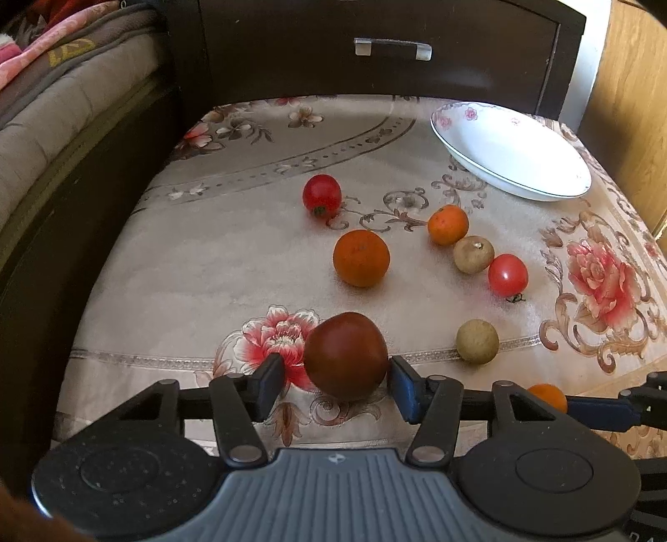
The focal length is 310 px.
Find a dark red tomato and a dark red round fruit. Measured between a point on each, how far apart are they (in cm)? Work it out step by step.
Dark red tomato: at (323, 198), depth ≈ 21.9 cm
Dark red round fruit: at (346, 358), depth ≈ 13.4 cm
Difference across the image ≈ 9.7 cm
Depth difference = 21.9 - 13.4 = 8.5 cm
Straight-line distance = √(difference across the image² + depth difference²) = √(9.7² + 8.5²) = 12.9 cm
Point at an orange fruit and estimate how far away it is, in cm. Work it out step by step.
Location: (359, 253)
Opposite edges: (334, 249), (388, 267)
Apparent size = √((388 - 334)² + (267 - 249)²) = 57 px
Actual size ≈ 3.5 cm
Distance from the camera = focal length × actual size / apparent size = 310 × 3.5 / 57 = 19.0 cm
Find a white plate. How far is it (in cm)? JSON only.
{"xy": [510, 151], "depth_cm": 29.2}
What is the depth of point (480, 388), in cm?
15.9
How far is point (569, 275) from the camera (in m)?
0.202
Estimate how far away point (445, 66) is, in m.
0.301
